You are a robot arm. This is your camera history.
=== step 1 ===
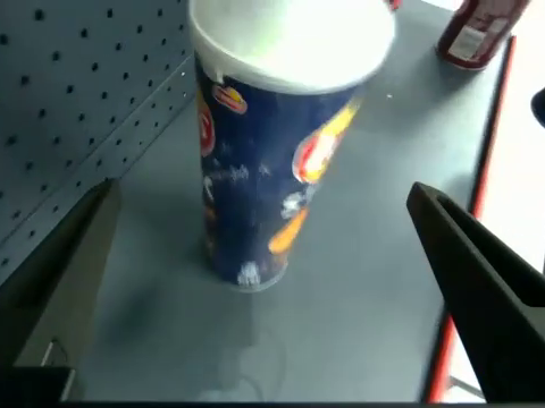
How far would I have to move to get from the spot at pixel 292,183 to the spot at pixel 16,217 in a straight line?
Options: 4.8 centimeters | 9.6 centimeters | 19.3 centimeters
19.3 centimeters
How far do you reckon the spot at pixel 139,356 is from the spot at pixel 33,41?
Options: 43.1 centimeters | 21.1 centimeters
21.1 centimeters
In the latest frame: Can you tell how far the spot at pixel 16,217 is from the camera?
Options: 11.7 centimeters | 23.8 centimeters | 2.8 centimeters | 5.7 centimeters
23.8 centimeters
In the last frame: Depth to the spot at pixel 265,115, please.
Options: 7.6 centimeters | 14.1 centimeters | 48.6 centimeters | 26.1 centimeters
14.1 centimeters
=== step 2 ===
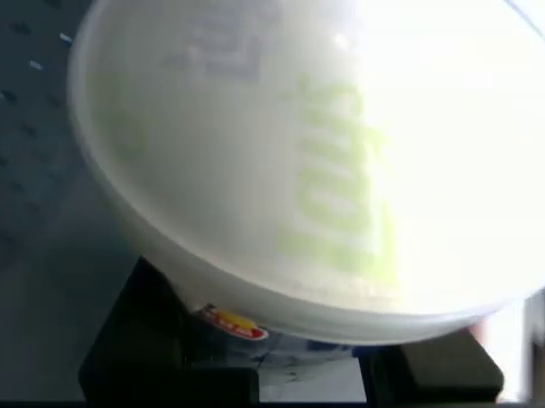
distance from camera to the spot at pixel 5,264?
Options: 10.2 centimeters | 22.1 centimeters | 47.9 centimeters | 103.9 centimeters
22.1 centimeters
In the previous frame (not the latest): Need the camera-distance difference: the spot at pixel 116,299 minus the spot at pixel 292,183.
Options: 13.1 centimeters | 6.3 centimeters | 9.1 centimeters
9.1 centimeters
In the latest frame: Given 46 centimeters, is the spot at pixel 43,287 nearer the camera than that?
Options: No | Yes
Yes
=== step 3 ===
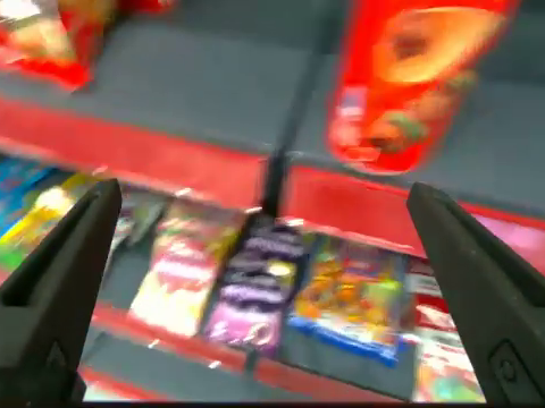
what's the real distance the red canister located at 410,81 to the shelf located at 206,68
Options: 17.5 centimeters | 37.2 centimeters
17.5 centimeters
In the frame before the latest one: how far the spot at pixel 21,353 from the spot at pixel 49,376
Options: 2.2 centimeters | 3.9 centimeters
2.2 centimeters
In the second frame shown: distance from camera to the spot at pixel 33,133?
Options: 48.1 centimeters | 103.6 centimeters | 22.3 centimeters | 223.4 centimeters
22.3 centimeters
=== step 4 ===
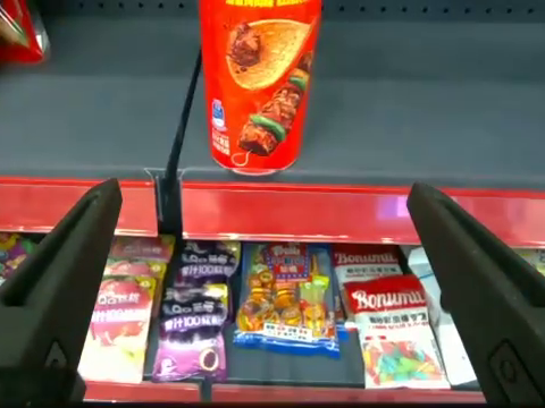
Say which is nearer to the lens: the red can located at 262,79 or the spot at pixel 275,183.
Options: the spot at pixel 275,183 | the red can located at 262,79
the red can located at 262,79
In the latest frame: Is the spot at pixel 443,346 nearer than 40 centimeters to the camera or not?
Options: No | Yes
No
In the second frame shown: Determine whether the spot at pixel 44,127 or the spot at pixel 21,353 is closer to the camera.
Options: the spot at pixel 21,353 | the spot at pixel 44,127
the spot at pixel 21,353
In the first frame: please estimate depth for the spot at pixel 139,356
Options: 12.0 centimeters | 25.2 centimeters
25.2 centimeters
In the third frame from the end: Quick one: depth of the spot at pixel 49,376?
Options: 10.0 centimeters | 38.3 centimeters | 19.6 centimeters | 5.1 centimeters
19.6 centimeters
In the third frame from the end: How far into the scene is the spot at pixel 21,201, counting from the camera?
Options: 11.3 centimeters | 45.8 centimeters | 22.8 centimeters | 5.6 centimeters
22.8 centimeters
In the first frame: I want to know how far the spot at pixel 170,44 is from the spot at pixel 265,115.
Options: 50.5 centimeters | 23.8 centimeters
23.8 centimeters
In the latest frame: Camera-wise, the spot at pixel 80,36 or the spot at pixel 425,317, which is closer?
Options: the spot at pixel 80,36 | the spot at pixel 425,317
the spot at pixel 80,36
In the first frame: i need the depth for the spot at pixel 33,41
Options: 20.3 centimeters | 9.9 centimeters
20.3 centimeters
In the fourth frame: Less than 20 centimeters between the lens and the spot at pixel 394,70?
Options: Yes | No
No
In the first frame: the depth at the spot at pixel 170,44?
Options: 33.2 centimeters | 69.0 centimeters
33.2 centimeters
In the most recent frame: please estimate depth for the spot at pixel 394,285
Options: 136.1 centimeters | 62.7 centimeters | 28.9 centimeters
62.7 centimeters
